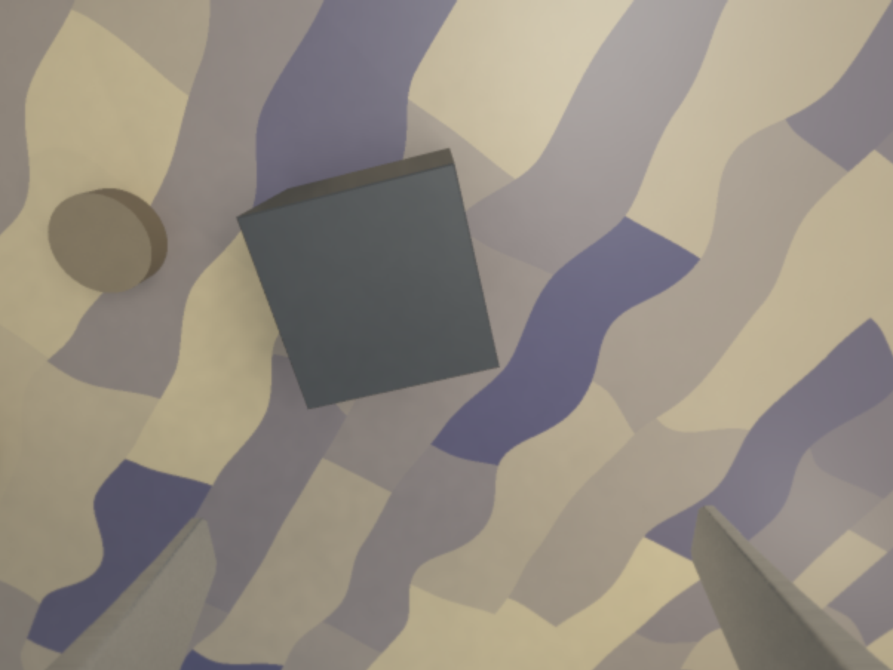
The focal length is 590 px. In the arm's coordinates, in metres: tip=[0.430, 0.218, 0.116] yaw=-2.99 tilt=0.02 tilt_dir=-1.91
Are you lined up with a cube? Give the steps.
Cube: pixel (373, 279)
Where the gripper would land: (445, 342)
Gap right in the image ~ -0.018 m
Gap up in the image ~ 0.037 m
Image right, in the arm's axes = (cos(yaw), sin(yaw)) = (cos(-2.99), sin(-2.99)) = (-0.989, -0.151)
Image up, in the arm's axes = (-sin(yaw), cos(yaw)) = (0.151, -0.989)
Move = gap right * image right + gap up * image up = -0.018 * (-0.989, -0.151) + 0.037 * (0.151, -0.989) = (0.023, -0.034) m
Goal = tip + move = (0.430, 0.218) + (0.023, -0.034) = (0.453, 0.184) m
Length of the move = sqrt(0.023**2 + (-0.034)**2) = 0.041 m
Lined up (within 0.02 m)? 0.041 >= 0.02, so no
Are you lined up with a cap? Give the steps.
Cap: pixel (107, 239)
Where the gripper would land: (445, 342)
Gap right in the image ~ -0.100 m
Gap up in the image ~ 0.041 m
Image right, in the arm's axes = (cos(yaw), sin(yaw)) = (cos(-2.99), sin(-2.99)) = (-0.989, -0.151)
Image up, in the arm's axes = (-sin(yaw), cos(yaw)) = (0.151, -0.989)
Move = gap right * image right + gap up * image up = -0.100 * (-0.989, -0.151) + 0.041 * (0.151, -0.989) = (0.105, -0.025) m
Goal = tip + move = (0.430, 0.218) + (0.105, -0.025) = (0.535, 0.193) m
Length of the move = sqrt(0.105**2 + (-0.025)**2) = 0.108 m
Lined up (within 0.02 m)? 0.108 >= 0.02, so no
